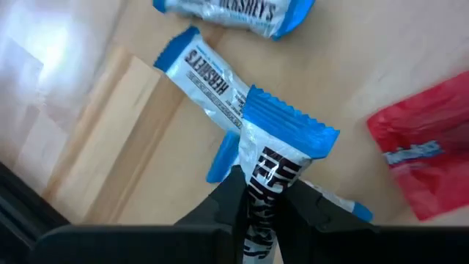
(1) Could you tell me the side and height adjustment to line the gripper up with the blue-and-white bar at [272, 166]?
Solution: right: 0.1 in, up: 0.7 in
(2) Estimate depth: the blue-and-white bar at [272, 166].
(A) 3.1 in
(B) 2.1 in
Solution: A
